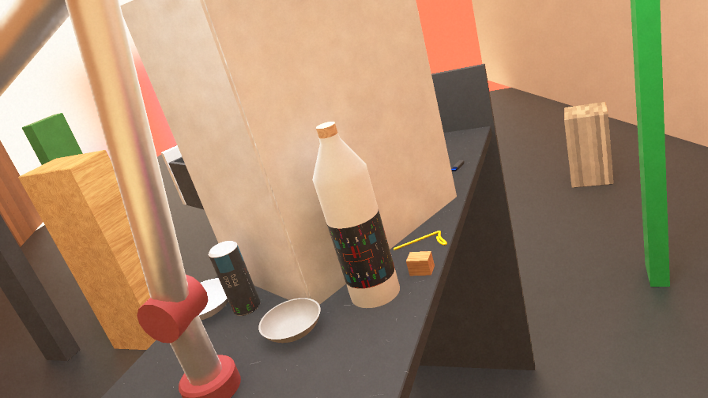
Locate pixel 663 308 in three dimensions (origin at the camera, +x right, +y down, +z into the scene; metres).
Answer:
(1.186, 0.420, 2.011)

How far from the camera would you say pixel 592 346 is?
193.4 centimetres

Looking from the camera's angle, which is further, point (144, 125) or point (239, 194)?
point (239, 194)

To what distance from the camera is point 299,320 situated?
2.934 ft

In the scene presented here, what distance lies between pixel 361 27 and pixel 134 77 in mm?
459

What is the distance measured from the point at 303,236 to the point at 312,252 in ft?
0.117

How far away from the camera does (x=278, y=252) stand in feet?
2.979

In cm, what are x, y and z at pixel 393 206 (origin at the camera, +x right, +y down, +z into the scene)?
(7.9, 1.5, 103.4)

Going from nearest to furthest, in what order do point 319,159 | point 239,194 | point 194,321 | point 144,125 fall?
point 144,125, point 194,321, point 319,159, point 239,194

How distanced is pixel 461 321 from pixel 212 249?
4.015 ft

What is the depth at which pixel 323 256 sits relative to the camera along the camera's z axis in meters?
0.922

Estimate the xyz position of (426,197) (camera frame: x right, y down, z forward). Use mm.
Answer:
(152, -4, 1101)

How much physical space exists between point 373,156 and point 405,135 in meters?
0.098

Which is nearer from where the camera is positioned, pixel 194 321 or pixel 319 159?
pixel 194 321

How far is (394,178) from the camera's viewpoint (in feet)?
3.368

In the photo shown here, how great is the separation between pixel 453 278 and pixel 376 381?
1161mm

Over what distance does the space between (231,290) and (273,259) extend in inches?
3.70

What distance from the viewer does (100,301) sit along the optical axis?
8.656 ft

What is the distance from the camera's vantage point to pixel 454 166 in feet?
4.300

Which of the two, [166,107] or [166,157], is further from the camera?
[166,157]

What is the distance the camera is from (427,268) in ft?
2.999

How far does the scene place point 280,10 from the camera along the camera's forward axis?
806 mm

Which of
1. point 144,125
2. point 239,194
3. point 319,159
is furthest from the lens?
point 239,194
